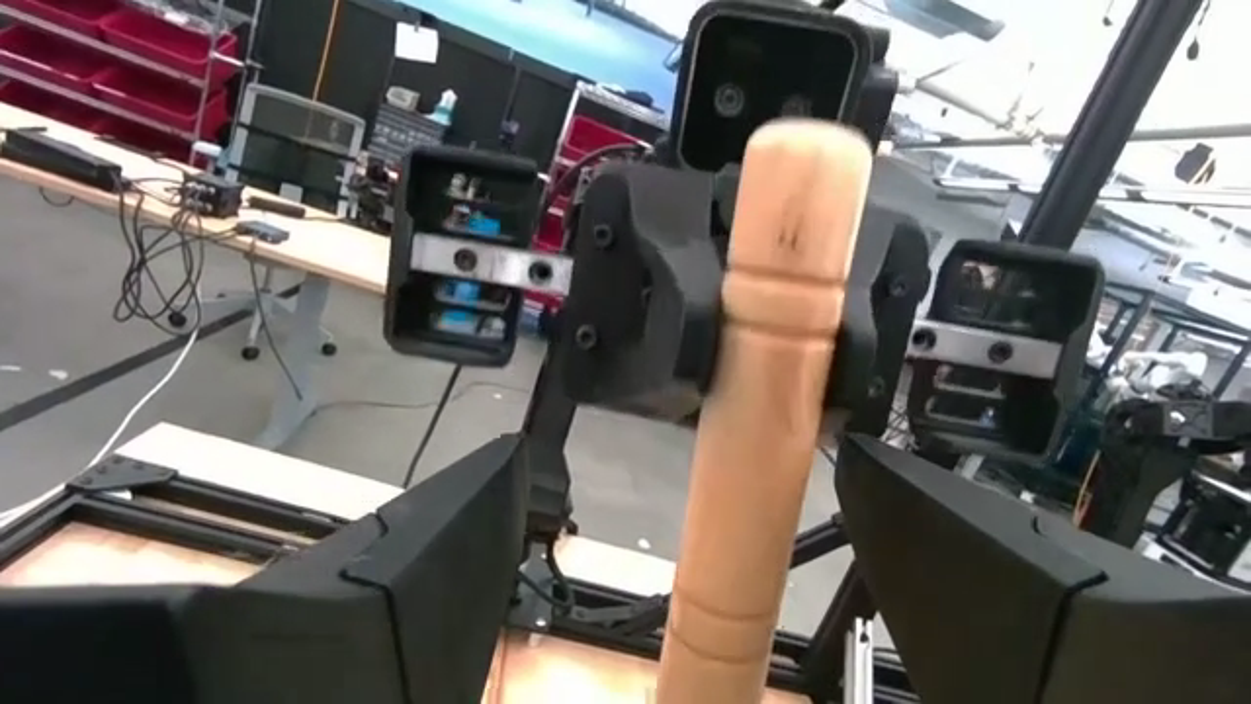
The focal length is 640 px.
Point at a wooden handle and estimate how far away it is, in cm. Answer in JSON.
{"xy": [810, 159], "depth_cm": 8.1}
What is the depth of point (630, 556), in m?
0.787
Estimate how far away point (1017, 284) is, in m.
0.173
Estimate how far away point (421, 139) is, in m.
4.673
